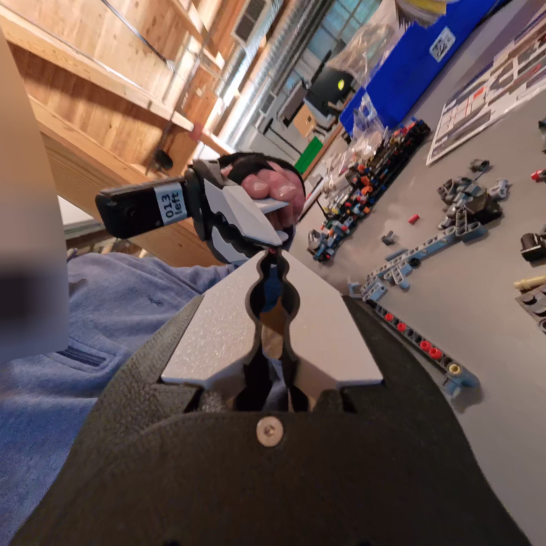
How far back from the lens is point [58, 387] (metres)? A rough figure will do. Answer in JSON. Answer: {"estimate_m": 0.20}
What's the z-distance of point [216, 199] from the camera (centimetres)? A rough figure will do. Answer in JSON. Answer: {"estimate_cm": 19}
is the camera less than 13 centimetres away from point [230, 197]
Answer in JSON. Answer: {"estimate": false}
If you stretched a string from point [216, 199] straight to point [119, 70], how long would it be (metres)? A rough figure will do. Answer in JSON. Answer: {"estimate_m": 4.33}
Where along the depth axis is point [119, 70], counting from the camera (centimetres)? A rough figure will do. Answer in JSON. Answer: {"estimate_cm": 302}
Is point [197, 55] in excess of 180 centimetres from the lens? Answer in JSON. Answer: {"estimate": true}
